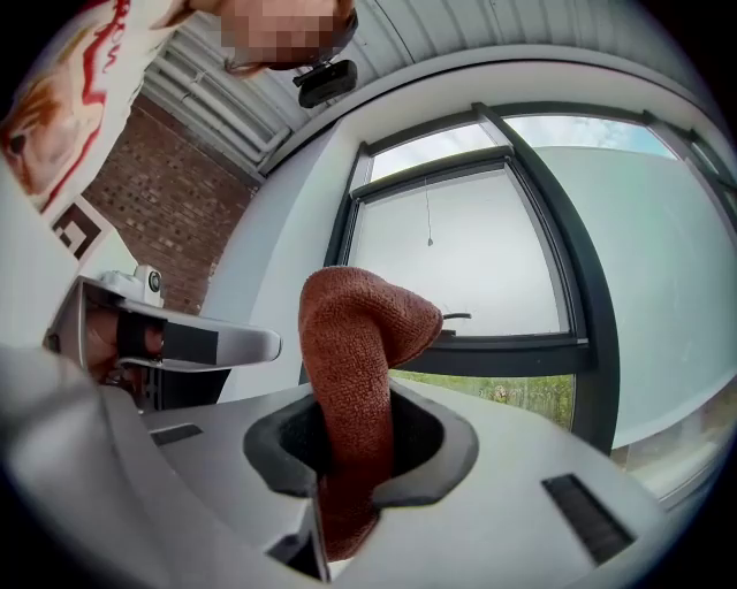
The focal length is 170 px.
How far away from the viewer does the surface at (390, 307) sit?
~8.5 cm
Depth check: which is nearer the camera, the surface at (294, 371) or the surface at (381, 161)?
The surface at (294, 371)
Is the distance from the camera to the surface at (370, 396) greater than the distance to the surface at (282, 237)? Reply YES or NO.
NO
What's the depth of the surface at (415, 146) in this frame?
~107.2 cm
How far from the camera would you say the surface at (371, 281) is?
~8.7 cm
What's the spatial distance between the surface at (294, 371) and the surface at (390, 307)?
~65.8 cm
